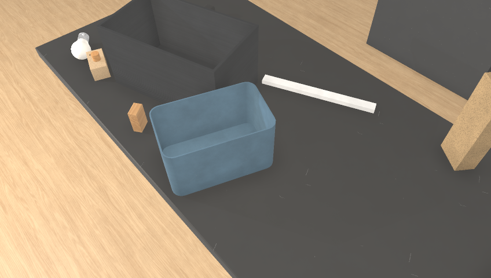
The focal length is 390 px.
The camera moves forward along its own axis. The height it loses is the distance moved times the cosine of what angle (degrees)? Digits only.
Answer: 39
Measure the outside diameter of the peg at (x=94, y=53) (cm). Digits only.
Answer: 1.8
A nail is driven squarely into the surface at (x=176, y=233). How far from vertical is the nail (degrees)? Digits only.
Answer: 0
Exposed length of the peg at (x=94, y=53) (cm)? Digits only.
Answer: 1.7
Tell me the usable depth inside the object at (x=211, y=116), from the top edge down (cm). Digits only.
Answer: 11.2
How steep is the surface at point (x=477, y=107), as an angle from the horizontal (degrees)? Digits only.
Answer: 90
